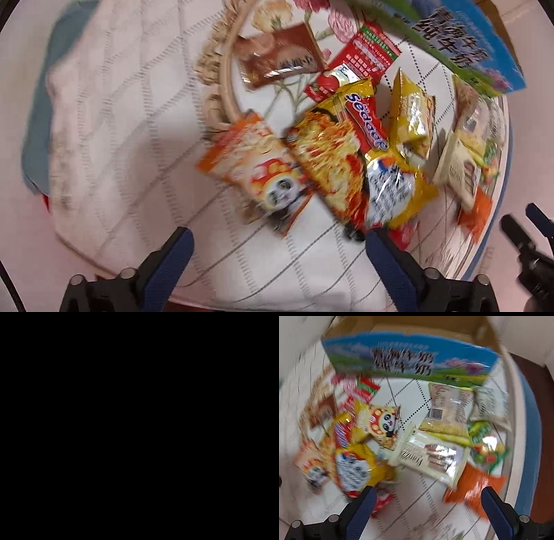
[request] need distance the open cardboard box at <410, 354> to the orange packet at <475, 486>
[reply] 25 centimetres
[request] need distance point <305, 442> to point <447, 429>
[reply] 32 centimetres
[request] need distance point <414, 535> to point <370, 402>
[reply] 26 centimetres
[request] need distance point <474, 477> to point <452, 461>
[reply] 5 centimetres
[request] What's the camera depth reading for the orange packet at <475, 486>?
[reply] 23 centimetres
